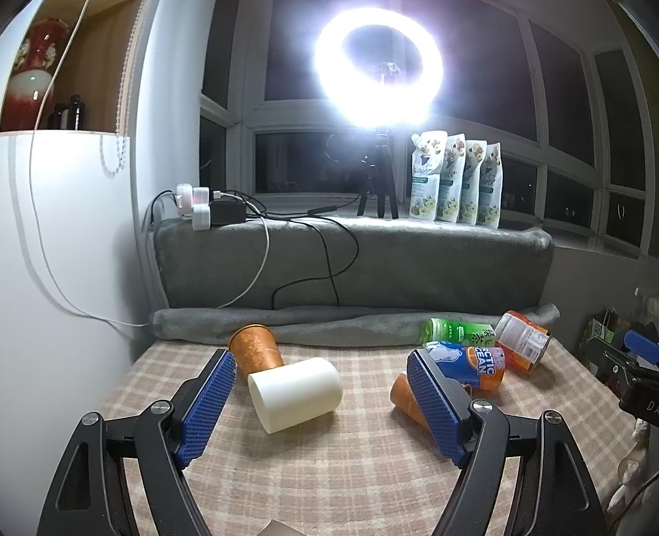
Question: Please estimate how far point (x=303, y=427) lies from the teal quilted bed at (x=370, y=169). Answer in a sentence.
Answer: I'd need a view that shows the teal quilted bed, and this one doesn't.

Question: What's the depth to point (x=282, y=284)? Answer in a sentence.
Answer: It's roughly 0.47 m from the lens.

Question: Range to the cream cup? Answer in a sentence.
Answer: I'd estimate 0.26 m.

Question: Find the checked tablecloth. Give the pixel, then the depth in meters.
Answer: (x=327, y=471), 0.22 m

Question: hey which is further back, point (x=294, y=341) or the orange cup at (x=257, y=346)
Answer in a sentence.
Answer: Point (x=294, y=341) is further away.

Question: Depth check: is point (x=170, y=189) in front of point (x=259, y=80) from the camera's point of view?
Answer: yes

